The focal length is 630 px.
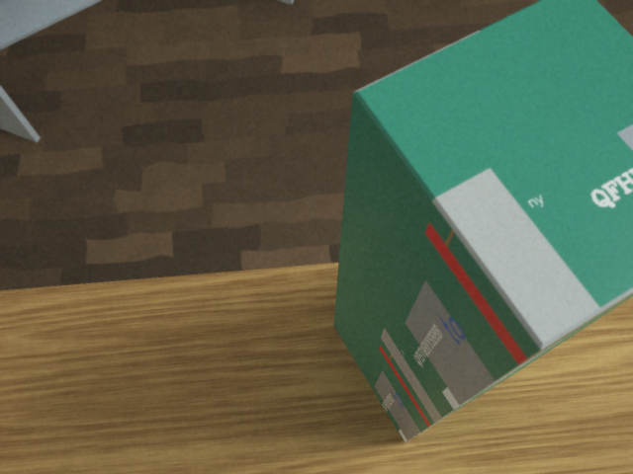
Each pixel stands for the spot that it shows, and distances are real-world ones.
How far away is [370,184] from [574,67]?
56 mm

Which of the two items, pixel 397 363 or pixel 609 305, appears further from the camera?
pixel 397 363

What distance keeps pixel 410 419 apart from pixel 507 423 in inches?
2.96

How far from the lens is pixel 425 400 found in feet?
0.75

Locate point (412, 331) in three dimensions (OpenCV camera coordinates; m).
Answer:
(0.031, 0.030, 0.199)

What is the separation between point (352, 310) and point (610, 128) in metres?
0.15

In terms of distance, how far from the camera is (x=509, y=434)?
1.036ft

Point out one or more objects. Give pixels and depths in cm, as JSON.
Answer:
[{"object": "box", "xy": [487, 206], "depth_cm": 13.3}]

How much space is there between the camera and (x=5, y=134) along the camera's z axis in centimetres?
142.3

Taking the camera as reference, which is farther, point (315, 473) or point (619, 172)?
point (315, 473)

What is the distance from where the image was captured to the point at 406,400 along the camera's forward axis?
0.856 ft

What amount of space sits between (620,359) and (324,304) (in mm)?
158

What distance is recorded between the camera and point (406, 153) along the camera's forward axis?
138mm

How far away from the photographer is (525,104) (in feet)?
0.47

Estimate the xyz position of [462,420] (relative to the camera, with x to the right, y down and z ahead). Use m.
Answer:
(0.074, 0.093, 0.319)

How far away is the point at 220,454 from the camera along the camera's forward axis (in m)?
0.31

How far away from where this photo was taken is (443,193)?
0.13 metres

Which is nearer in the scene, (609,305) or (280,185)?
(609,305)
